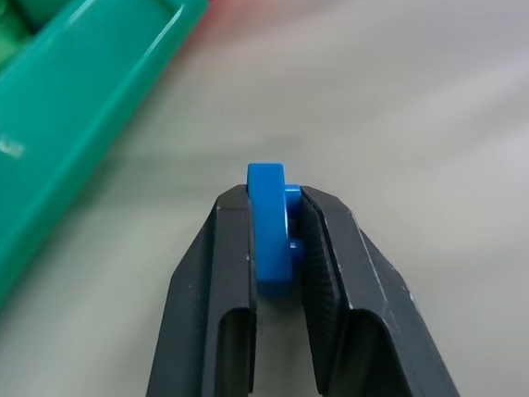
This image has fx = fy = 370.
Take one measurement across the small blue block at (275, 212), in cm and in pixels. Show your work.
True size ~ 3.3 cm
Edge pixels: (271, 163), (283, 293)
Size in the image = sqrt((283 - 271)**2 + (293 - 163)**2) = 131 px
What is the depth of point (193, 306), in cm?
6.1
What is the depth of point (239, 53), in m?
0.14
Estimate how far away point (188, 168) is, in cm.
11.2
